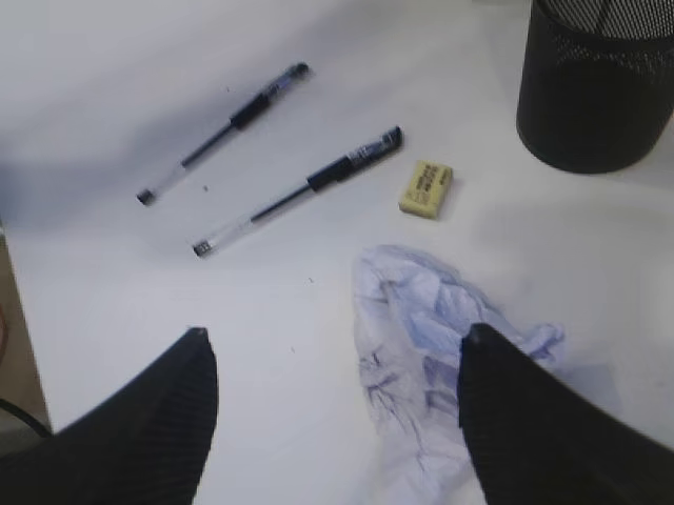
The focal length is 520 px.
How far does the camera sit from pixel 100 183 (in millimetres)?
379

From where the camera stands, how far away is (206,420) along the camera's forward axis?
0.111 m

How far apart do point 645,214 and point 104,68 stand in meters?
0.415

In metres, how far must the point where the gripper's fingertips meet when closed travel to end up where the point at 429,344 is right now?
0.101

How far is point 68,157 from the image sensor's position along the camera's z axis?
0.400 metres

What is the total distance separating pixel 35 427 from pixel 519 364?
31.8 centimetres

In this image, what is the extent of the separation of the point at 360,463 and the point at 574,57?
21.3cm

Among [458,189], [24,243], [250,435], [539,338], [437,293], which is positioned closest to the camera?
[539,338]

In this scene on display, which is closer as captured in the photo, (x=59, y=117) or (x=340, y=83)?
(x=340, y=83)

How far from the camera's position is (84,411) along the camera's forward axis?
0.299 metres

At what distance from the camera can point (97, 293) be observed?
0.335 m

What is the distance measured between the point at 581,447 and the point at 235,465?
23.2 cm

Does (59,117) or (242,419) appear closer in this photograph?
(242,419)

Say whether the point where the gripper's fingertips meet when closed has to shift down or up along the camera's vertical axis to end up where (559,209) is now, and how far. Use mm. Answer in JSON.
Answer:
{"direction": "up", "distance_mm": 38}

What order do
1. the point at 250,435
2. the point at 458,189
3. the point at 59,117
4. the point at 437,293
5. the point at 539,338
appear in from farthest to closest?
the point at 59,117 > the point at 458,189 > the point at 250,435 > the point at 437,293 > the point at 539,338

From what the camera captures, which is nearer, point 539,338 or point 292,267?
point 539,338

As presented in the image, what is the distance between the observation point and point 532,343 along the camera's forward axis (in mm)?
222

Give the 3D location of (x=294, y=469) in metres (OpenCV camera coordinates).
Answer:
(-0.022, 0.118, 0.259)

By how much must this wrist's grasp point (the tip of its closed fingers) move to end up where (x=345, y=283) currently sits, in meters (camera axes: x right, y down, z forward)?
(0.005, 0.004, 0.177)

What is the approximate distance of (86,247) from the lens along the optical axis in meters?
0.354

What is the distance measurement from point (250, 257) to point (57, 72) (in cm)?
27.6

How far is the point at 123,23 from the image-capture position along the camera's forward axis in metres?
0.461

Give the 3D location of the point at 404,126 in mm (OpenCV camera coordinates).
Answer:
(43, -70, 340)

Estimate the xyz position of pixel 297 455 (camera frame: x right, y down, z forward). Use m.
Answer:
(-0.021, 0.112, 0.261)

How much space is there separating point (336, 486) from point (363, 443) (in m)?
0.023

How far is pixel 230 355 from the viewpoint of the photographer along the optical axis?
11.58 inches

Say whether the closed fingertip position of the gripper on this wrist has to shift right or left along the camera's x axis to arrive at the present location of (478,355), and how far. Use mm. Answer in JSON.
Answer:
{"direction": "right", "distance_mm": 29}
